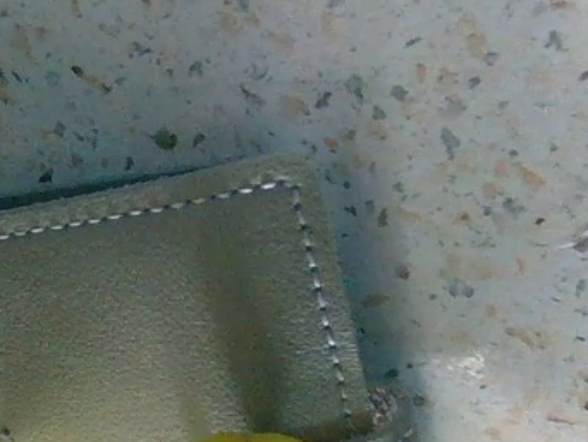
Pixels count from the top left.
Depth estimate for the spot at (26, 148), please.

109 mm.

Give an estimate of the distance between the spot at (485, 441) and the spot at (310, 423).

34 mm.

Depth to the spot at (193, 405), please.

98 mm.

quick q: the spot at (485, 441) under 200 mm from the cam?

Yes.

